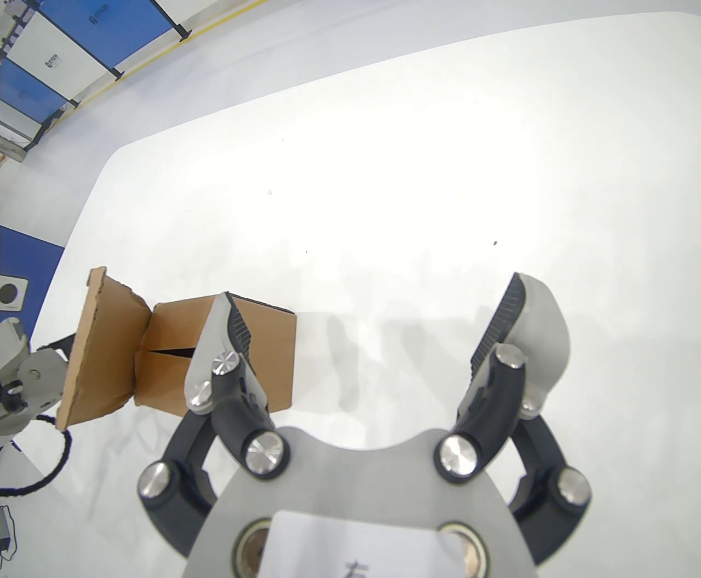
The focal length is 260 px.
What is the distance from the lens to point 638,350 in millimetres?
153

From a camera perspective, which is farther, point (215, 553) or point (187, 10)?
point (187, 10)

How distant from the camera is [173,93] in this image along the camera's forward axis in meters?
2.198

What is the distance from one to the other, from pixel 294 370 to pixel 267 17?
304.4 centimetres

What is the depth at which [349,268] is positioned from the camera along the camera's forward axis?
24.4cm

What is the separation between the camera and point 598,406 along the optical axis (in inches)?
6.00

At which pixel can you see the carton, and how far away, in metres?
[273,355], 0.206 metres

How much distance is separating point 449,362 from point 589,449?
9.0cm

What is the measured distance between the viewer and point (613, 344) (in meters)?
0.159

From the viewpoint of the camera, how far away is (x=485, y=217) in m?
0.213

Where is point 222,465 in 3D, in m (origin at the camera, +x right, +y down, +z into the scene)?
(-0.119, 0.163, 0.226)

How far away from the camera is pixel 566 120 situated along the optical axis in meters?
0.211

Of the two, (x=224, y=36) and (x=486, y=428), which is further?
(x=224, y=36)

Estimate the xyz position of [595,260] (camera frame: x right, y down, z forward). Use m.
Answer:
(0.163, -0.014, 0.176)

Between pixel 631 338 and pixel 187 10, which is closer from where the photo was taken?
pixel 631 338

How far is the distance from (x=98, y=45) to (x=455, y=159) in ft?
15.745

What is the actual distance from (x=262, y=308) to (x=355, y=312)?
7.6 centimetres

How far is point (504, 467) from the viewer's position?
6.28 inches
